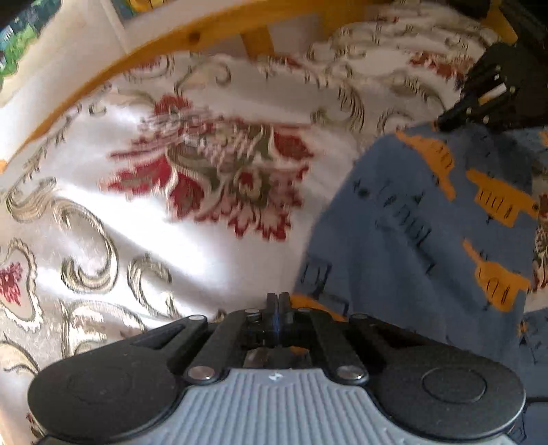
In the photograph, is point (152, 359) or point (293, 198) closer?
point (152, 359)

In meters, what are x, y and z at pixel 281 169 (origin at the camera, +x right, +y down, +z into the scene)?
(0.003, -0.053, 0.193)

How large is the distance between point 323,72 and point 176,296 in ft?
0.854

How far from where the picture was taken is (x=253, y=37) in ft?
1.175

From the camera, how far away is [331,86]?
23.4cm

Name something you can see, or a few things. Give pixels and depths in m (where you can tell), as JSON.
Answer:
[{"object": "curved wooden bed rail", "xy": [192, 34], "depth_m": 0.300}, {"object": "white bedspread", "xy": [192, 178], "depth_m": 0.178}, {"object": "pants", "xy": [418, 223]}]

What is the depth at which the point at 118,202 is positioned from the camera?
0.153 meters

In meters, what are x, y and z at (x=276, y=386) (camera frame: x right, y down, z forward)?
(0.000, 0.036, 0.054)

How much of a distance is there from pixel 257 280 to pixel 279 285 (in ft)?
0.055

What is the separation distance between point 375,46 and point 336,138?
23.8 cm

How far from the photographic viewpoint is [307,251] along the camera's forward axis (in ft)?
0.634

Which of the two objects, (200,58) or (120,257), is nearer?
(120,257)

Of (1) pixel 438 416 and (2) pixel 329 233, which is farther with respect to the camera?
(2) pixel 329 233

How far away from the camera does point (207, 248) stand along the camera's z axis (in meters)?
0.175

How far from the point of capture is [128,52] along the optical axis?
0.274 m

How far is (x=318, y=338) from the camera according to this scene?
7.8 centimetres

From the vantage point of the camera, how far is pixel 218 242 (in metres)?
0.179

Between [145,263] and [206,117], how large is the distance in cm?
13.5
